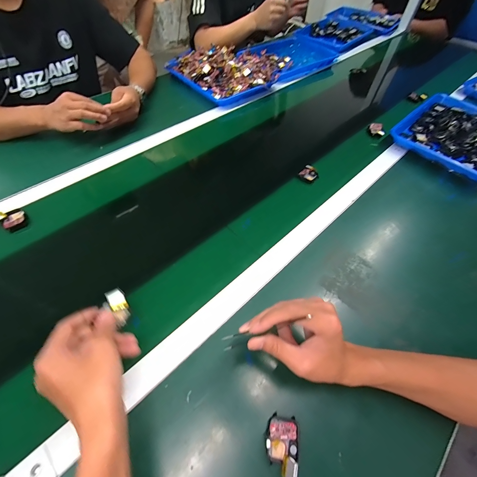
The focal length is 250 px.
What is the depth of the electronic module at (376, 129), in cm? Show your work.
Edge pixels: (367, 131), (384, 131)
Actual size: about 4.6 cm
Size in pixels = 384 - 367 = 17 px
Depth = focal length * actual size / size in pixels = 250 * 4.6 / 17 = 67.6 cm
